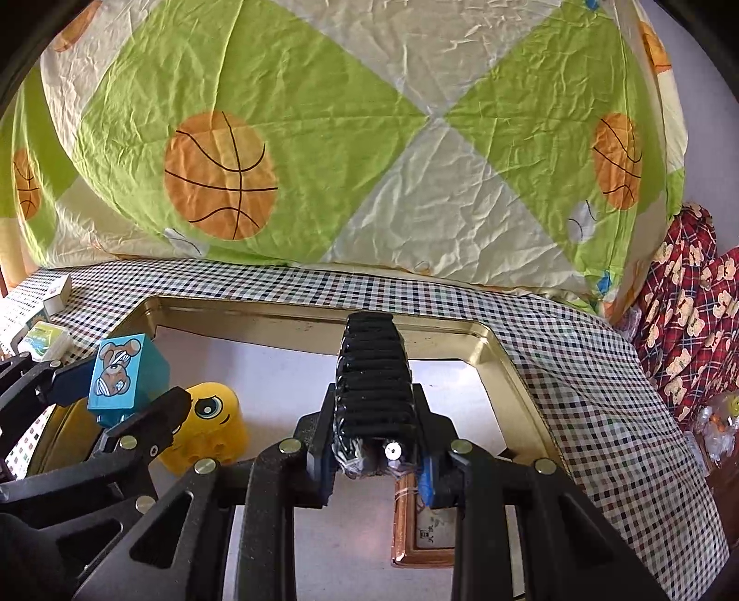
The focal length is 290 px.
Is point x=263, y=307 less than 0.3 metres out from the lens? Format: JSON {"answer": true}
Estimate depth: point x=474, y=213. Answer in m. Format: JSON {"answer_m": 0.308}
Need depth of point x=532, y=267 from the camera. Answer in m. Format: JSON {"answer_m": 0.349}
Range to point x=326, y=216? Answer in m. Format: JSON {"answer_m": 0.301}
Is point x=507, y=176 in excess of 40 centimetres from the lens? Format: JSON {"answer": false}
